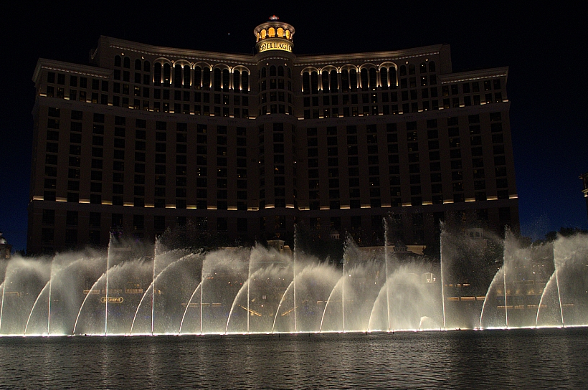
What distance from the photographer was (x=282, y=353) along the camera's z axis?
33225 millimetres

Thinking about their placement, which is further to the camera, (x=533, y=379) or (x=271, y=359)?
(x=271, y=359)

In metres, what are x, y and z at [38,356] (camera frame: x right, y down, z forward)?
(-13.91, 8.81, 32.29)

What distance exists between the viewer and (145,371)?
2591cm

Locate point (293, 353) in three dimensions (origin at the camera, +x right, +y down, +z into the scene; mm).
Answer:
(-25, 8747, 33121)

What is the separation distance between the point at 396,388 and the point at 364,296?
55.0 metres

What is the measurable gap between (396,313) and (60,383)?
47072mm

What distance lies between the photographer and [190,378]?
76.6 ft

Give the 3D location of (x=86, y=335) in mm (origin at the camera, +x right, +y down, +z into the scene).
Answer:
(-17428, 11840, 49977)

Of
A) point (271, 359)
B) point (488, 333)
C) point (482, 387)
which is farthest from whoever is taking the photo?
point (488, 333)

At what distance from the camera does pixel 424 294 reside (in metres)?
79.7

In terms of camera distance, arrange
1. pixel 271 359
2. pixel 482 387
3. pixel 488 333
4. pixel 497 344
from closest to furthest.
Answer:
1. pixel 482 387
2. pixel 271 359
3. pixel 497 344
4. pixel 488 333

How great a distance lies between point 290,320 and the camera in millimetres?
66981

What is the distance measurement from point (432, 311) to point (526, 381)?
2122 inches

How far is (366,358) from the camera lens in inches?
1181

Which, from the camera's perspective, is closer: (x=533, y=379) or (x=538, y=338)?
(x=533, y=379)

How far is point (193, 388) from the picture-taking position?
21086mm

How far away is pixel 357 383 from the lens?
2184 centimetres

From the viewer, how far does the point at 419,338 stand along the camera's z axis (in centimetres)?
4382

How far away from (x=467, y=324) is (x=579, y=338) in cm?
2439

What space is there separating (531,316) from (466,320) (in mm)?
8318

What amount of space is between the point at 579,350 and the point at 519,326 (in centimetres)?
2725

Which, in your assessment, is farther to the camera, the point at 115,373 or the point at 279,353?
the point at 279,353
